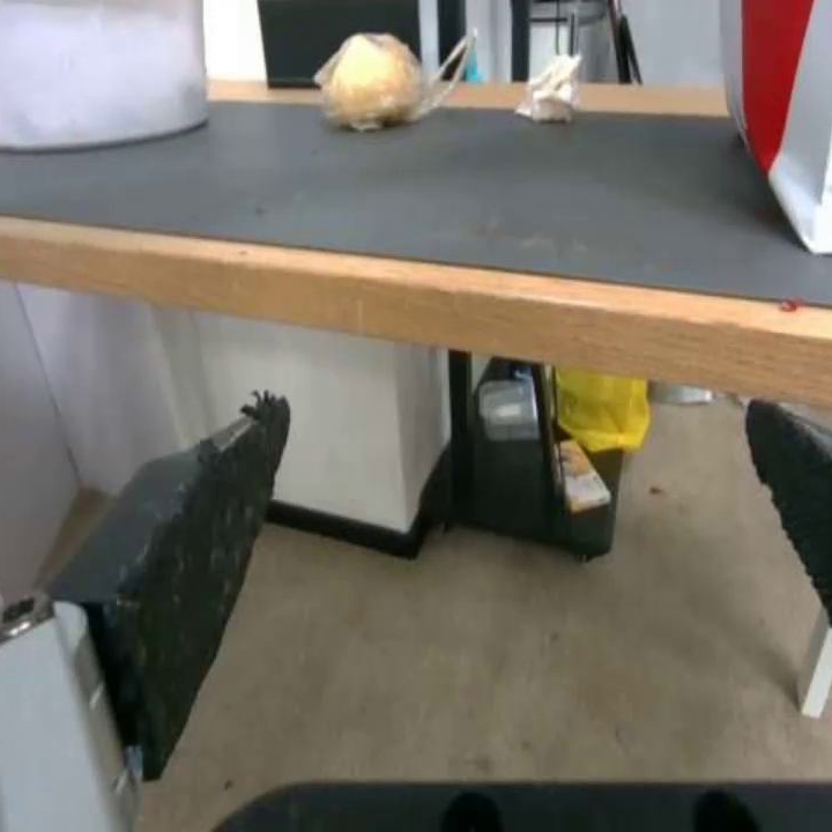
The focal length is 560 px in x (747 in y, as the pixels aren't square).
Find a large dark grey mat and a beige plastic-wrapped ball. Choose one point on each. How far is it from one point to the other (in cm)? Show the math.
Large dark grey mat: at (477, 197), depth ≈ 34.2 cm
Beige plastic-wrapped ball: at (373, 79), depth ≈ 50.0 cm
Difference in the image plane ≈ 15.6 cm
Depth difference = 50.0 - 34.2 = 15.8 cm
Straight-line distance = sqrt(difference in the image plane^2 + depth difference^2) = sqrt(15.6^2 + 15.8^2) = 22.2 cm
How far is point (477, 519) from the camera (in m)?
1.28
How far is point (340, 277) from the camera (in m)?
0.26
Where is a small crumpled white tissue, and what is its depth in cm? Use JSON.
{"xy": [549, 91], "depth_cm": 52.4}
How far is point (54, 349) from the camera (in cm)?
128.5
